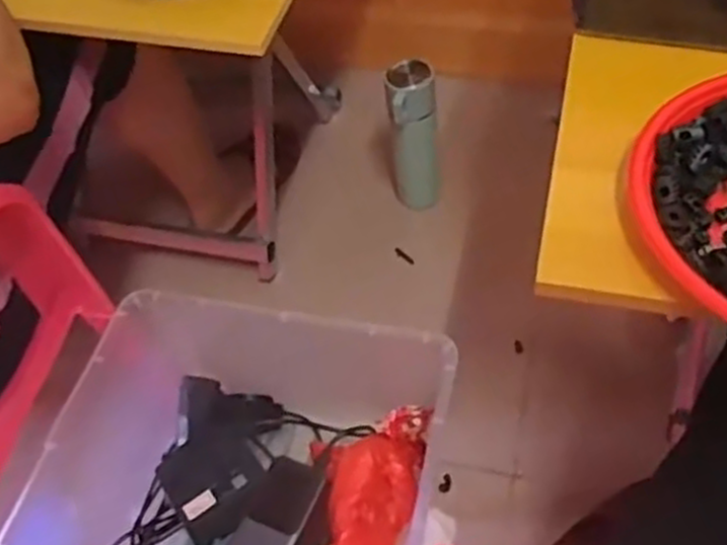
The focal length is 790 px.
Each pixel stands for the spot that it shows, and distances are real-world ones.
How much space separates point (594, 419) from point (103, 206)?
76.7cm

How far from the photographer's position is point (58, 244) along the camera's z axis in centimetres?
70.1

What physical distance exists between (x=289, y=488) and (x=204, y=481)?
0.079 m

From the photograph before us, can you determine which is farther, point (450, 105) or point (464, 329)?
point (450, 105)

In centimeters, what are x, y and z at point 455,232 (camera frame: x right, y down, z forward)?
(14.1, -6.3, 118.0)

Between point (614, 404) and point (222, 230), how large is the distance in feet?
1.927

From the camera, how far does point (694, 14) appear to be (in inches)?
23.36

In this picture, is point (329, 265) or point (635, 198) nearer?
point (635, 198)

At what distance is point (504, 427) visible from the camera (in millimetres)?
998

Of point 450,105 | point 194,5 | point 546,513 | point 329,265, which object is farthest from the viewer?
point 450,105

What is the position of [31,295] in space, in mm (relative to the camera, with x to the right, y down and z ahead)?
(-291, 18, 716)

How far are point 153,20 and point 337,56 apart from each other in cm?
83.7

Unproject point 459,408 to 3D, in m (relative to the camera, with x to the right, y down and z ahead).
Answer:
(0.121, 0.165, 0.993)

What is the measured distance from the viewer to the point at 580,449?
100.8cm

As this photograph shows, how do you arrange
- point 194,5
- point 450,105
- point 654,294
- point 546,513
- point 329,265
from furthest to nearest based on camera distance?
point 450,105 > point 329,265 > point 546,513 > point 194,5 > point 654,294

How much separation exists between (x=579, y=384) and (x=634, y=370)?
0.253 ft

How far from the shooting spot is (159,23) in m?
0.655

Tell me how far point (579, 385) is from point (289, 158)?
55.2 centimetres

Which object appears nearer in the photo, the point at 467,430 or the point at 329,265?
the point at 467,430

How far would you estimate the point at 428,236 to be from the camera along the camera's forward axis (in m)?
1.191

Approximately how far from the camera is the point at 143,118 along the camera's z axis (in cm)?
95.7

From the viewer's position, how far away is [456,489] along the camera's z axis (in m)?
0.948

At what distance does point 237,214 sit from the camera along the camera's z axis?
1.158 metres
